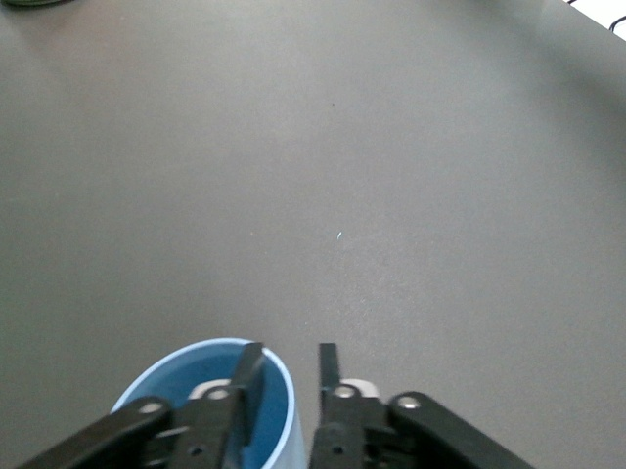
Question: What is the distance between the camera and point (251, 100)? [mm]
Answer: roughly 456 millimeters

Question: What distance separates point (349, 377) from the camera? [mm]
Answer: roughly 260 millimeters

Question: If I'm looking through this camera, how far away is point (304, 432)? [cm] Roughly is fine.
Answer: roughly 24 centimeters

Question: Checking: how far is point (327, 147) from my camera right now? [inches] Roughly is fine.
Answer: roughly 16 inches

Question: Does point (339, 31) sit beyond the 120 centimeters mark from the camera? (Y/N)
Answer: N

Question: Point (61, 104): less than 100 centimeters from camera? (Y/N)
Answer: Y

